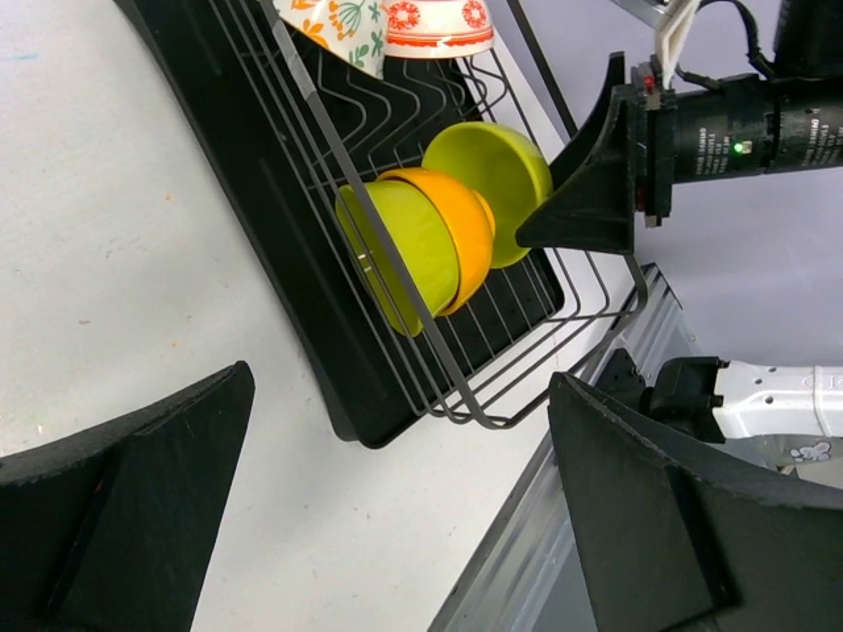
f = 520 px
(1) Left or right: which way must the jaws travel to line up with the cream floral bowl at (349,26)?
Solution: left
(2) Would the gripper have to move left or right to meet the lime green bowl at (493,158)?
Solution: right
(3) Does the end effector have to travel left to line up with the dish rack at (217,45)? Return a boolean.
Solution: true
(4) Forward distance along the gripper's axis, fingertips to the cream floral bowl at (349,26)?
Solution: 0.273 meters
